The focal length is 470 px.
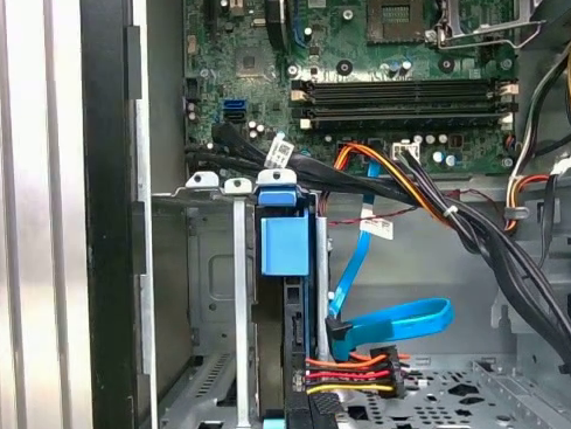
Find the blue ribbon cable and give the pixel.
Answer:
(395, 324)

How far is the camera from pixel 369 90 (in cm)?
34.1

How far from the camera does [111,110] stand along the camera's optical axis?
197 mm

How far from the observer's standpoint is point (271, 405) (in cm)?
21.2

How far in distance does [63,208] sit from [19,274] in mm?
67

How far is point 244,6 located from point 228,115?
8.3 cm

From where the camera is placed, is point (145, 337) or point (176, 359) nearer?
point (145, 337)

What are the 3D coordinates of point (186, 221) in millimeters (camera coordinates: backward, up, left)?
(-365, -6, 78)

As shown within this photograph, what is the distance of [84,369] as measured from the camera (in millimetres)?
376

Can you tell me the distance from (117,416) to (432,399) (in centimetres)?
20.3

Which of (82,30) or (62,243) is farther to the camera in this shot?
(62,243)

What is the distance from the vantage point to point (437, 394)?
0.999 ft

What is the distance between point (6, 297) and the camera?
1.242ft

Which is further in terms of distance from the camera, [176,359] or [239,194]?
[176,359]

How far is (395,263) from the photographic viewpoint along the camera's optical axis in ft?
1.194

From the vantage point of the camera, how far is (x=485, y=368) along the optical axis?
351 mm

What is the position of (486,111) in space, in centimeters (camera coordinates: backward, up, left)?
(-33.6, 7.4, -14.4)

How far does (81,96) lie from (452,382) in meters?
0.297
